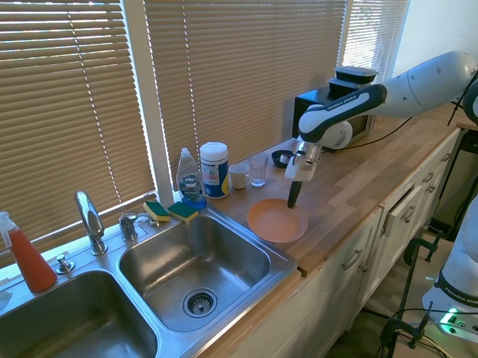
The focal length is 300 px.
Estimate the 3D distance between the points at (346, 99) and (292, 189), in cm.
34.9
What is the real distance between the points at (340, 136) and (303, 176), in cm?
18.9
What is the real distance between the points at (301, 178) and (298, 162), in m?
0.085
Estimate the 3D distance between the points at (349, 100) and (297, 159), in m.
0.236
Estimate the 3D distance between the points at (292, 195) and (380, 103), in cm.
40.8
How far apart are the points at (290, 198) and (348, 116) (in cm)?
35.2
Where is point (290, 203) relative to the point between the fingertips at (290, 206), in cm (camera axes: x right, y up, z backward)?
-0.1, 0.8, 0.9
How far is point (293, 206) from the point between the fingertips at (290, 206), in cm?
1.4
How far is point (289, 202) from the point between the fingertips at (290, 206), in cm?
1.6
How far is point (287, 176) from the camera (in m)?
0.930
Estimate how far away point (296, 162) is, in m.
0.923
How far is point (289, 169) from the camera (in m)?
0.929
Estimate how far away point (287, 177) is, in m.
0.933
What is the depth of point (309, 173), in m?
1.048
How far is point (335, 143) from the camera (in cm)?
89.1
